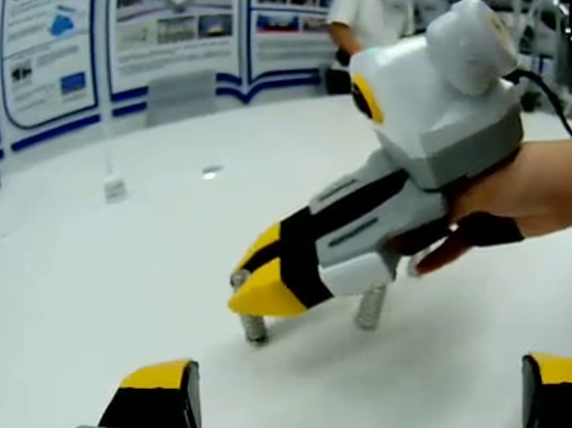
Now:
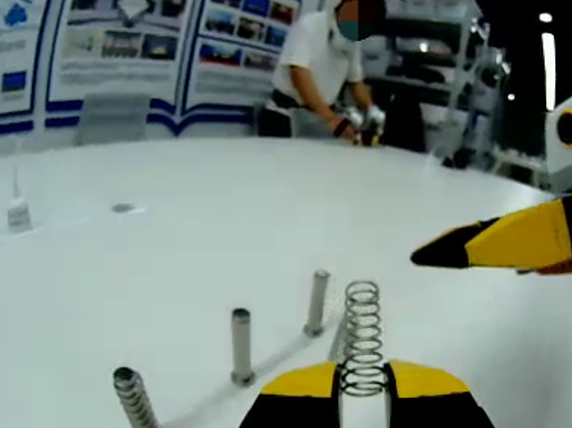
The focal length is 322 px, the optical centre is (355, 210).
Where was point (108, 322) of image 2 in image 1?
[214, 257]
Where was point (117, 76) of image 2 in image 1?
[178, 59]
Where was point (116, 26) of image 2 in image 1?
[166, 14]
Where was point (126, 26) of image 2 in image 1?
[177, 12]
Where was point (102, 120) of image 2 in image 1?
[170, 101]
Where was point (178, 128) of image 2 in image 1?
[246, 97]
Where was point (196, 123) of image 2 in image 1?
[264, 90]
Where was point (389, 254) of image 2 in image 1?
hidden
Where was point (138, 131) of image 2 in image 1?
[208, 105]
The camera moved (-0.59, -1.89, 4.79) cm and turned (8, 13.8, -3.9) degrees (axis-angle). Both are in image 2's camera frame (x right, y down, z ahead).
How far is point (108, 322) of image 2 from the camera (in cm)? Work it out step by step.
Same point in image 1: (214, 257)
Lens distortion: too large to triangulate
Depth ≈ 19.0 cm
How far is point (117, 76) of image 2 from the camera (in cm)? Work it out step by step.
Same point in image 1: (178, 59)
Lens distortion: too large to triangulate
Depth ≈ 148.5 cm
